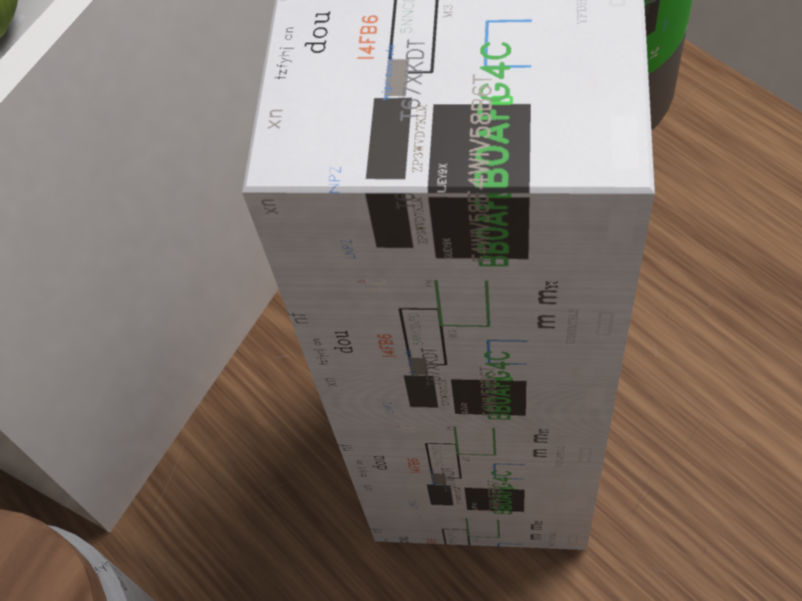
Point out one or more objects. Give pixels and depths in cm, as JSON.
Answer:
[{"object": "box", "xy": [459, 247], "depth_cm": 19.6}]

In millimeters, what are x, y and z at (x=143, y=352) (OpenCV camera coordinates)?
(-81, 16, 342)

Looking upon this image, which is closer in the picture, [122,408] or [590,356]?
[590,356]

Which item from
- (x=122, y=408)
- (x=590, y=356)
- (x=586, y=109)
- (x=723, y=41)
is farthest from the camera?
(x=723, y=41)

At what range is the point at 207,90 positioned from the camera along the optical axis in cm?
31.5

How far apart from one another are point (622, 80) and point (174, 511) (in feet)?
0.799

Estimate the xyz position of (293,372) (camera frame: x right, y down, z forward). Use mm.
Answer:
(-39, 26, 393)

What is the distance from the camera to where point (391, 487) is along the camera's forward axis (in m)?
0.311

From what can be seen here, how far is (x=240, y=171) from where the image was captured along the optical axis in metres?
0.351

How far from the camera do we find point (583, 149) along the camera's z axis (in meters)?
0.182

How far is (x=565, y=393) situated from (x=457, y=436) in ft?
0.124

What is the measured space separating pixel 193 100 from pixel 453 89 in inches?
5.48

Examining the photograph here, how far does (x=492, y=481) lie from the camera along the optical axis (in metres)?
0.301

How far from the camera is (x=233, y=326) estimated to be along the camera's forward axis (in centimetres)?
39.0

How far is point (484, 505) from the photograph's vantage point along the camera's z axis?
1.048 feet

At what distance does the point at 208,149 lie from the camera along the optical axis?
1.077 ft

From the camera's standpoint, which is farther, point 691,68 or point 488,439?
point 691,68

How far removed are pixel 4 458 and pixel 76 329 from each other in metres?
0.073
